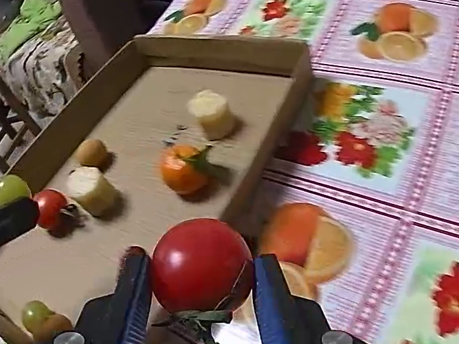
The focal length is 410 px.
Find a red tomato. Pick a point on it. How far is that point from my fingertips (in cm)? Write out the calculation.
Where the fingertips would meet: pixel (202, 272), depth ~ 12.9 cm
Red tomato: pixel (200, 265), depth ~ 11.2 cm
Forward = object depth - fingertip depth = 11.2 - 12.9 = -1.7 cm
Right of the fingertips ~ -0.1 cm
Down from the fingertips ~ -0.7 cm
Distance = sqrt(forward**2 + right**2 + down**2) = sqrt((-1.7)**2 + (-0.1)**2 + (-0.7)**2) = 1.8 cm
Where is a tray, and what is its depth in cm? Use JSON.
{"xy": [222, 50], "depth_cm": 37.0}
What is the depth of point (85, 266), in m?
0.282
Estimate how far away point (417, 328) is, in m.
0.178
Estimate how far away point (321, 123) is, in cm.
30.2
